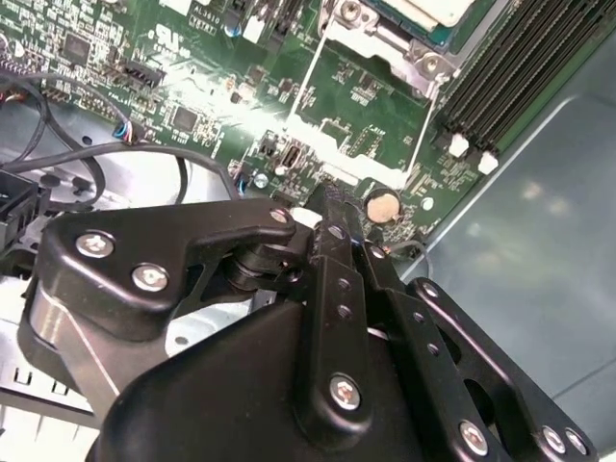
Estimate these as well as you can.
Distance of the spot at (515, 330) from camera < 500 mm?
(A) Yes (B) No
(A) Yes
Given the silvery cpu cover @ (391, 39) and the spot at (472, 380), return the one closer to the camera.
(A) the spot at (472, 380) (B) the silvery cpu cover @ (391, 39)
(A) the spot at (472, 380)
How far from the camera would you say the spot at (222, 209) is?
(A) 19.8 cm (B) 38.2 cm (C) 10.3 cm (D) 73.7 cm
(C) 10.3 cm
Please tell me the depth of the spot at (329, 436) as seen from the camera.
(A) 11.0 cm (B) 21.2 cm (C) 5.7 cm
(C) 5.7 cm
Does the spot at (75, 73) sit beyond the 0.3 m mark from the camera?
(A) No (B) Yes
(A) No
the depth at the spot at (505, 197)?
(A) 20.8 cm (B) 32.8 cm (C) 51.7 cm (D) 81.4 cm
(A) 20.8 cm
